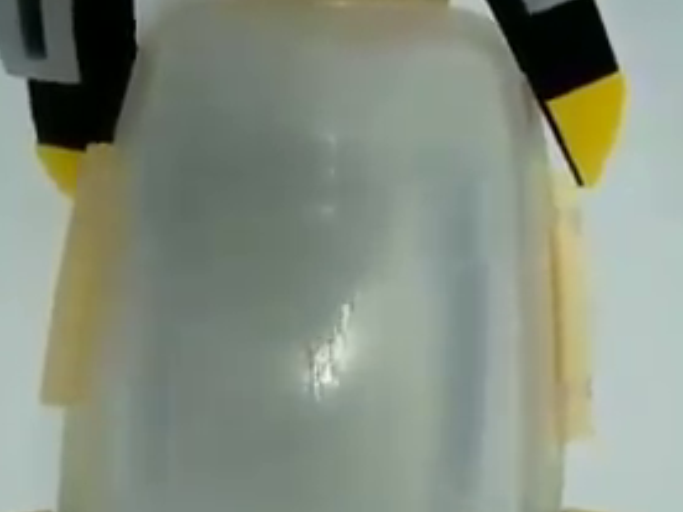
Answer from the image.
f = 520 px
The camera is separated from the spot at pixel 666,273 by 192 millimetres.
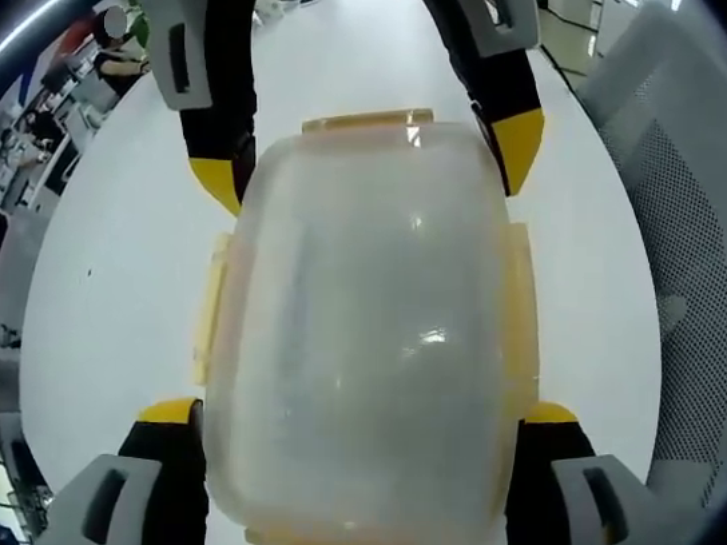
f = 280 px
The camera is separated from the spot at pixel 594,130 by 166 millimetres.
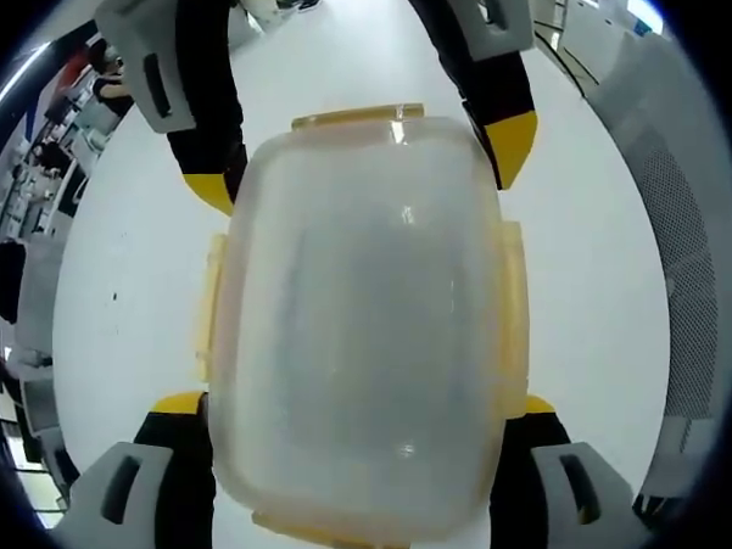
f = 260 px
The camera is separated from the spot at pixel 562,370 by 114 millimetres.
